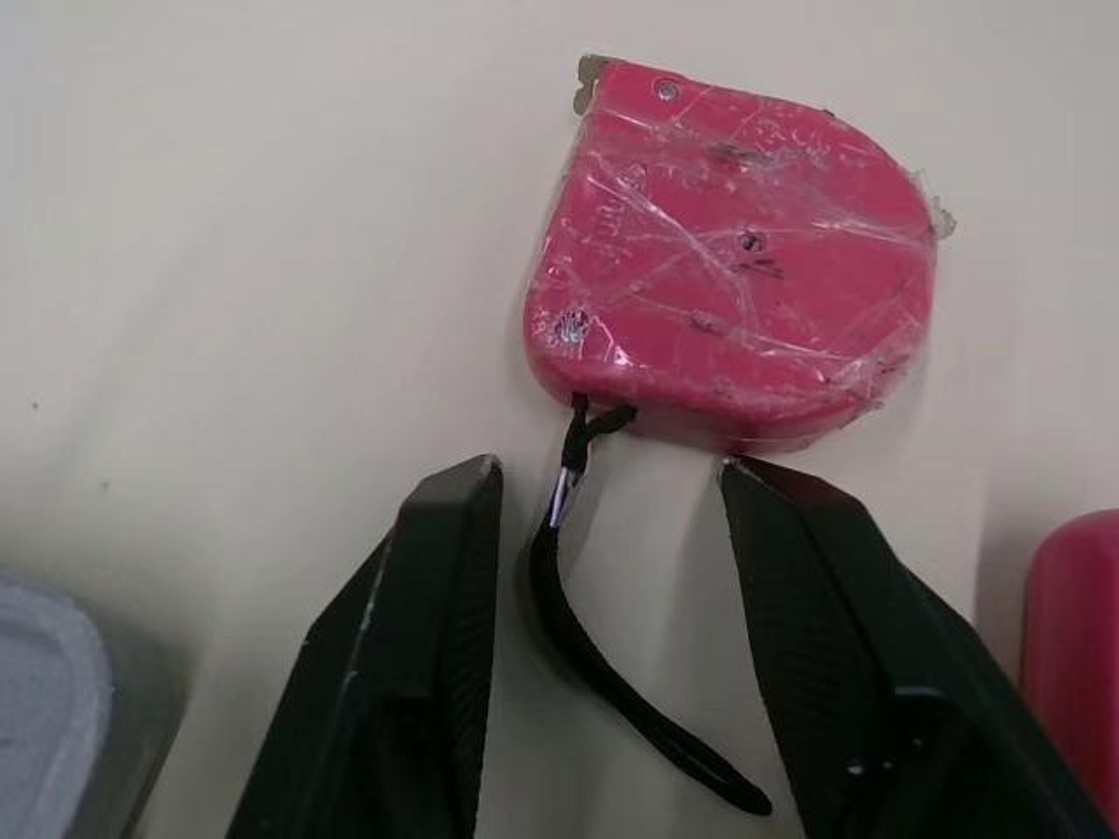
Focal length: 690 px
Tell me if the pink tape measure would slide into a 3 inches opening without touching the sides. Yep
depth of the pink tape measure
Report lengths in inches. About 4.0 inches.
